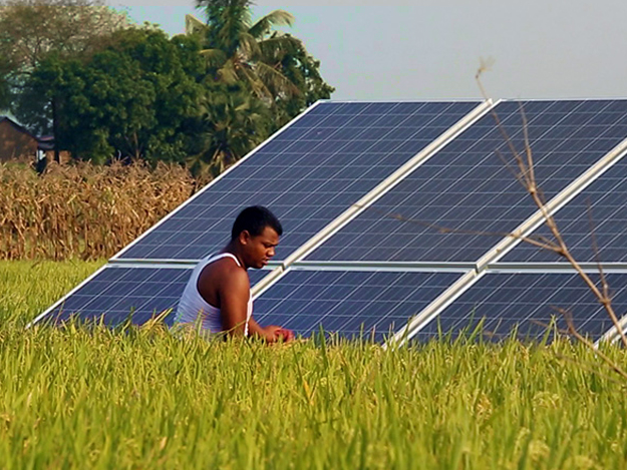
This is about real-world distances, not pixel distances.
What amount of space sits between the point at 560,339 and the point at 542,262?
1.24m

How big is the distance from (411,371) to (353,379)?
38 cm

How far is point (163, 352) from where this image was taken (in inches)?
276

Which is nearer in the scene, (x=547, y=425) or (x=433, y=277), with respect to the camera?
(x=547, y=425)

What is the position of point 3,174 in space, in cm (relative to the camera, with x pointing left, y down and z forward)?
(639, -124, 2918)

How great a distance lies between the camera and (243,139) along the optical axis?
70833 mm

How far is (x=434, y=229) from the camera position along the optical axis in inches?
369

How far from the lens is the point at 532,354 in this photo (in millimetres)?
6820

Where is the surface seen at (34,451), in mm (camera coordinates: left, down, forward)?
(757, 588, 3845)

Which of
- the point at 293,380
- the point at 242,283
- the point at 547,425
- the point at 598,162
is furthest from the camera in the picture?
the point at 598,162

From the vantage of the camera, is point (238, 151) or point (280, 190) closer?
point (280, 190)

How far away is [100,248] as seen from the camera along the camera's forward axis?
2698 cm

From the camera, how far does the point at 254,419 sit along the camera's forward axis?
4541 mm

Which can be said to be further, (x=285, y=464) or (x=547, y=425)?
(x=547, y=425)

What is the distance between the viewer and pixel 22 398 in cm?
500

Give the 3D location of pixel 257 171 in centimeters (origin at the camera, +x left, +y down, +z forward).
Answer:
(44, -49, 1102)

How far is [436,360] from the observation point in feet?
21.1

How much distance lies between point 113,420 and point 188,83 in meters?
71.4

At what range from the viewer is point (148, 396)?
5.25 m

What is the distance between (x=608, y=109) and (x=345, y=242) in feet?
8.41

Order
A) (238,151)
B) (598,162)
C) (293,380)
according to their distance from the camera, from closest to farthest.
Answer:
(293,380), (598,162), (238,151)

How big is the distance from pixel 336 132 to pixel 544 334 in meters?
3.53

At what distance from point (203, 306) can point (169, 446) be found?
4.04 meters
